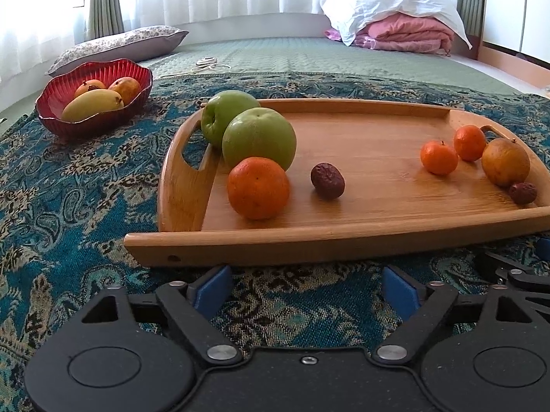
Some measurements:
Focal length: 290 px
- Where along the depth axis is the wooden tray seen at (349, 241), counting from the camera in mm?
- 162 millimetres
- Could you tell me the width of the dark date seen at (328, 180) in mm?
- 22 millimetres
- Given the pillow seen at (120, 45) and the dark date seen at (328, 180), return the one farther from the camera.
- the pillow
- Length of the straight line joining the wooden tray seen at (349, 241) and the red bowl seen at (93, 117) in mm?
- 379 millimetres
